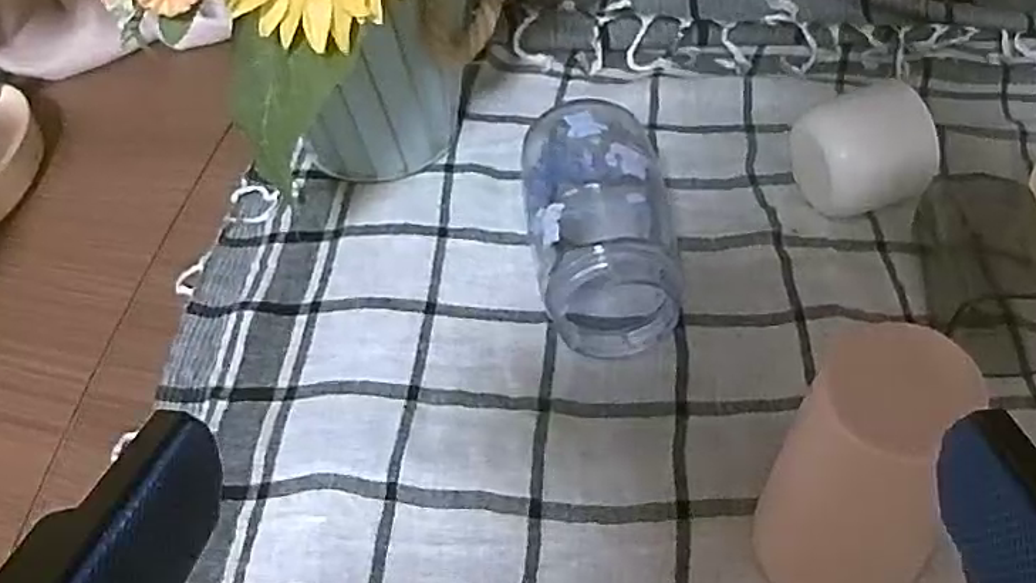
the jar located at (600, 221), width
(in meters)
I'd say 0.07 m.
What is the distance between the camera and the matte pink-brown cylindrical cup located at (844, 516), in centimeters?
That's 26 cm.
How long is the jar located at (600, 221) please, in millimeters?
About 127 mm, I think.
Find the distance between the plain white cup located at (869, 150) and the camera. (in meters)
Close to 0.44 m.
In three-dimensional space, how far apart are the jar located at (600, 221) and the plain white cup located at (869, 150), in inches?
roughly 6 in
